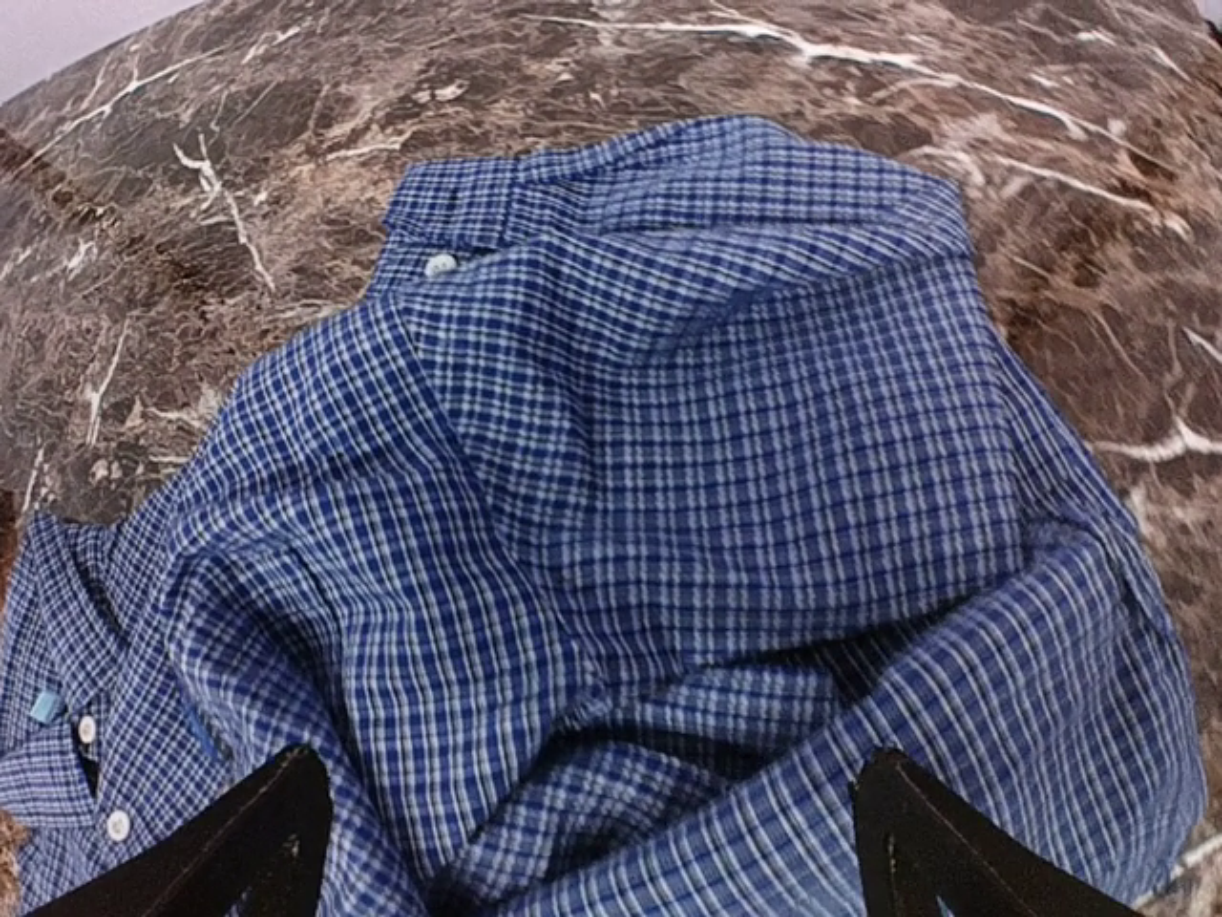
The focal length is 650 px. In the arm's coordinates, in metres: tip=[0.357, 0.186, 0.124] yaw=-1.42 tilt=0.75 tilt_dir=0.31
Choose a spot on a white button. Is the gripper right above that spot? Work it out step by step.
White button: at (121, 822)
Going straight down, the gripper lands at: (642, 730)
Gap right in the picture ~ -0.204 m
Gap up in the picture ~ -0.060 m
Picture right, in the arm's axes = (cos(yaw), sin(yaw)) = (cos(-1.42), sin(-1.42)) = (0.150, -0.989)
Picture up, in the arm's axes = (-sin(yaw), cos(yaw)) = (0.989, 0.150)
Move = gap right * picture right + gap up * picture up = -0.204 * (0.150, -0.989) + (-0.060) * (0.989, 0.150) = (-0.090, 0.193) m
New position = tip + move = (0.357, 0.186) + (-0.090, 0.193) = (0.267, 0.379) m
Distance to move = sqrt((-0.090)**2 + 0.193**2) = 0.213 m
Lined up (within 0.02 m)? 0.213 >= 0.02, so no
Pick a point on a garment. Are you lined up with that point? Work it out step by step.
Garment: at (669, 507)
Going straight down, the gripper lands at: (642, 730)
Gap right in the picture ~ 0.010 m
Gap up in the picture ~ 0.064 m
Picture right, in the arm's axes = (cos(yaw), sin(yaw)) = (cos(-1.42), sin(-1.42)) = (0.150, -0.989)
Picture up, in the arm's axes = (-sin(yaw), cos(yaw)) = (0.989, 0.150)
Move = gap right * picture right + gap up * picture up = 0.010 * (0.150, -0.989) + 0.064 * (0.989, 0.150) = (0.065, 0.000) m
New position = tip + move = (0.357, 0.186) + (0.065, 0.000) = (0.422, 0.186) m
Distance to move = sqrt(0.065**2 + 0.000**2) = 0.065 m
Lined up (within 0.02 m)? 0.065 >= 0.02, so no
